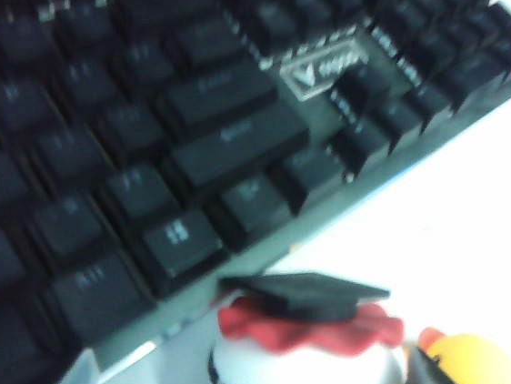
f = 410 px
Suppose wrapping paper unrolled sideways across the frame reached the white doll seen at (303,355) first and the yellow doll seen at (475,372) second. Which edge, right or left, did it start at?
(A) right
(B) left
(B)
Suppose a straight sweep across the picture passes the yellow doll seen at (475,372) and then the white doll seen at (303,355). Does it end on the left or right side?
(A) right
(B) left
(B)
